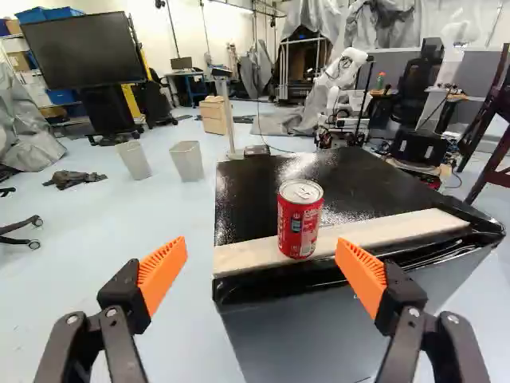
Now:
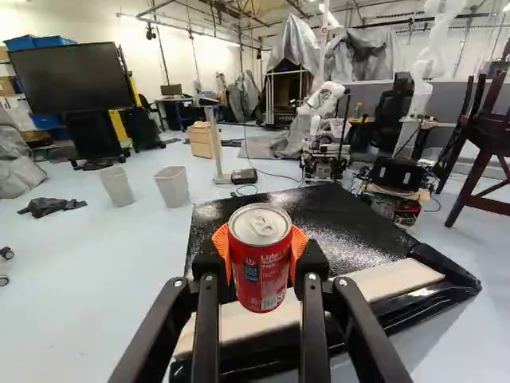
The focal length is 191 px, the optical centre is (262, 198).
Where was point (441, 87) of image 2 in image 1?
[472, 56]
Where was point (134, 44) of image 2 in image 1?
[143, 13]
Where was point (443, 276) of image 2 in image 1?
[468, 223]
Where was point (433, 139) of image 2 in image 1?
[459, 114]
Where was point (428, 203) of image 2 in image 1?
[449, 179]
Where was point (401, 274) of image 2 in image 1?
[425, 220]
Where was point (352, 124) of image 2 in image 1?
[373, 96]
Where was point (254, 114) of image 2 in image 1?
[267, 89]
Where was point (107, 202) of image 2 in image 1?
[126, 175]
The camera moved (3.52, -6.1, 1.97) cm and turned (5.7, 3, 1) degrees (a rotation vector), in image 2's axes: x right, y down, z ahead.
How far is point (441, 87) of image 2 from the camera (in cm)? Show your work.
Match in image 1: (472, 56)
Lens distortion: too large to triangulate
Depth by eye: about 245.8 cm
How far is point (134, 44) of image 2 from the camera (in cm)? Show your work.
Match in image 1: (143, 13)
Lens distortion: too large to triangulate
Depth by eye: about 512.3 cm
